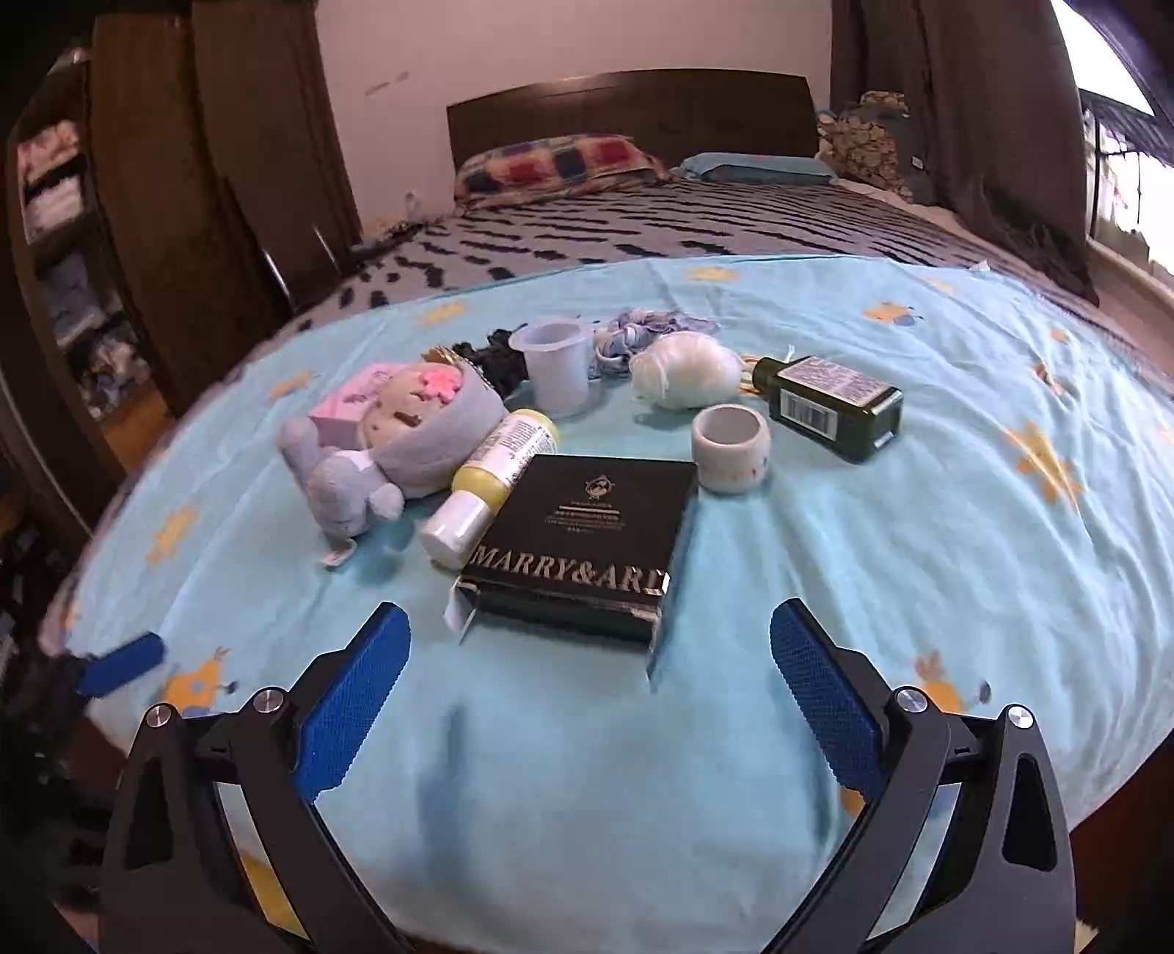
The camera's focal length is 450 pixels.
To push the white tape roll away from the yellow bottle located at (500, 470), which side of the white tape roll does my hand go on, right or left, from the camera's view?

left

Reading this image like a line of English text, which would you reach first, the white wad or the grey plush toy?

the grey plush toy

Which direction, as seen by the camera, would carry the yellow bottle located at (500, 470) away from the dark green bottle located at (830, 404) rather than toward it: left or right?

left

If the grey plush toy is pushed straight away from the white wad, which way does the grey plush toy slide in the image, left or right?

left

